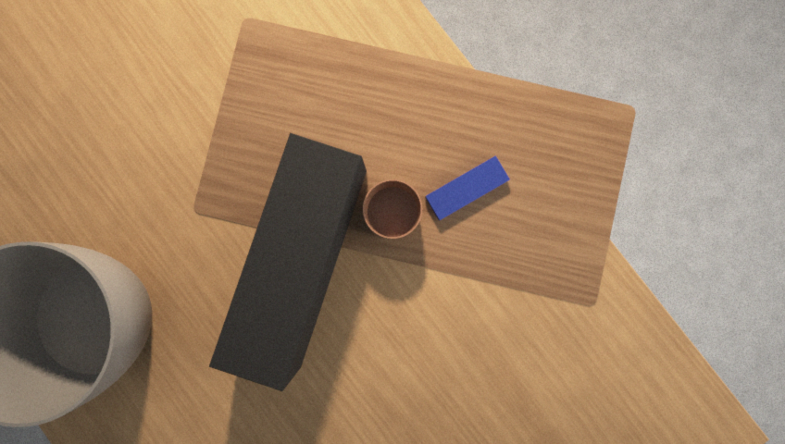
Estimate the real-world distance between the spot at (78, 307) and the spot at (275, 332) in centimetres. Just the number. 26.4
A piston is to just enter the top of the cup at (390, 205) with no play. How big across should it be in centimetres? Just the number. 6.0
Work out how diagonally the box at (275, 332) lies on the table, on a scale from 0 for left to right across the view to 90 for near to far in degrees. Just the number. 72
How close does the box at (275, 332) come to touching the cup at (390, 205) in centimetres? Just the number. 1.2
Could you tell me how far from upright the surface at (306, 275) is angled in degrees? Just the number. 90
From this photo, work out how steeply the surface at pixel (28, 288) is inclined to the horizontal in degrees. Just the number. 72
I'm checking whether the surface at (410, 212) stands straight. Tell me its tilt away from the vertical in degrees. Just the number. 90
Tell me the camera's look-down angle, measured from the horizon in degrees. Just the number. 87
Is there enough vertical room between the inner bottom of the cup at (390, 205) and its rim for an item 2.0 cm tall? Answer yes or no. yes
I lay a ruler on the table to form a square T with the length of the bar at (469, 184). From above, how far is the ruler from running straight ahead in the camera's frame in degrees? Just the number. 30
